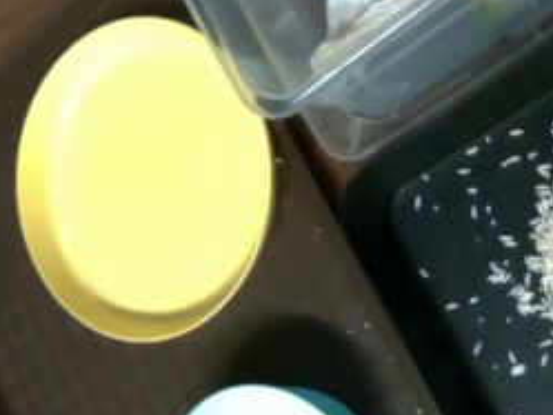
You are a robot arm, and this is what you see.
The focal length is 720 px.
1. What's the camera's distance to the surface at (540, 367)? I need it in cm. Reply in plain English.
In camera coordinates, the surface at (540, 367) has a depth of 32.6cm.
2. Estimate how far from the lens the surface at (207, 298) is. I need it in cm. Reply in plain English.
From where the picture was taken, the surface at (207, 298) is about 42.2cm away.
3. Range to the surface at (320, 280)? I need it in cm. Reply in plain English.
The distance between the lens and the surface at (320, 280) is 38.9cm.
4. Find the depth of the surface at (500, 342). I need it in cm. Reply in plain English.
The distance from the camera to the surface at (500, 342) is 33.7cm.
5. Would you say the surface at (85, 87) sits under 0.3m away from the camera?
No.
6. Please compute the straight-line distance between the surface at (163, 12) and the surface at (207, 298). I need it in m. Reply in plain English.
From the surface at (163, 12) to the surface at (207, 298) it is 0.170m.
